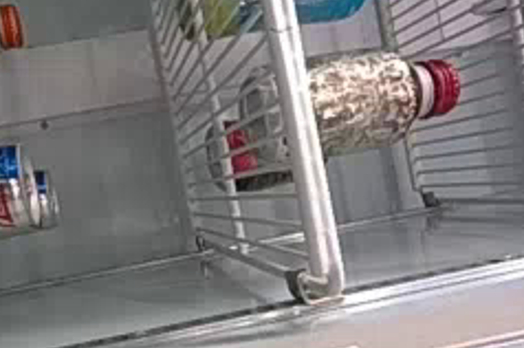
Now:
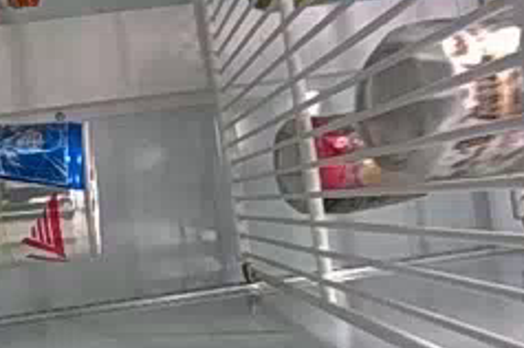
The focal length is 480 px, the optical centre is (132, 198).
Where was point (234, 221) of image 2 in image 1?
[187, 202]
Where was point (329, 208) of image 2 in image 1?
[243, 186]
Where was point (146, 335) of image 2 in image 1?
[117, 289]
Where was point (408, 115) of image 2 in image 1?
[261, 123]
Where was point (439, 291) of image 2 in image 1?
hidden
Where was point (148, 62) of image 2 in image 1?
[114, 78]
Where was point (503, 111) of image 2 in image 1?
hidden
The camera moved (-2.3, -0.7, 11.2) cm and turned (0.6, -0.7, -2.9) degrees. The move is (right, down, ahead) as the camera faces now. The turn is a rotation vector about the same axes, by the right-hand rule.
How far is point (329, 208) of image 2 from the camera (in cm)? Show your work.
Match in image 1: (243, 186)
Lens distortion: small
Corrected for the turn = (243, 186) rotated by (-0.6, 0.7, 2.9) degrees = (250, 197)
Shift in x = 250 − 329 = -79 px
Pixels from centre = 250 − 132 = 118 px
Depth = (focal length × move right − pixels from centre × move ahead) ÷ shift = (480 × (-2.3) − 118 × 11.2) ÷ (-79) = (-1104 − 1321.6) ÷ (-79) = -2425.6 ÷ (-79) = 30.7 cm
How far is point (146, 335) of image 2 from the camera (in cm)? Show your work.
Match in image 1: (117, 289)
Lens distortion: small
Corrected for the turn = (117, 289) rotated by (-0.6, 0.7, 2.9) degrees = (118, 293)
Shift in y = 293 − 335 = -42 px
Pixels from centre = 293 − 198 = 95 px
Depth = (focal length × move down − pixels from centre × move ahead) ÷ shift = (480 × (-0.7) − 95 × 11.2) ÷ (-42) = (-336 − 1064) ÷ (-42) = -1400 ÷ (-42) = 33.3 cm
